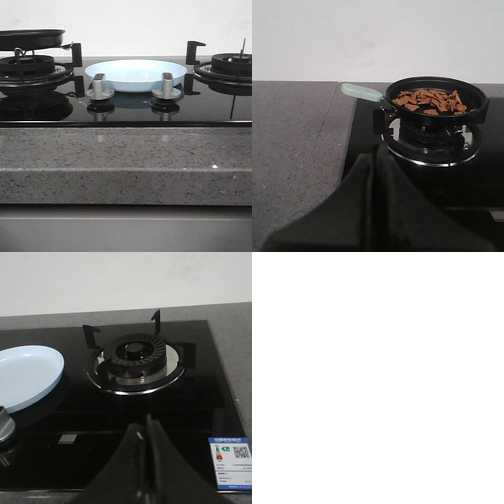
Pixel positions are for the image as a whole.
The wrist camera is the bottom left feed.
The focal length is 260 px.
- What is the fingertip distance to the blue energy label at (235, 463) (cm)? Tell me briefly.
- The blue energy label at (235, 463) sits 21.1 centimeters from the gripper's fingertips.
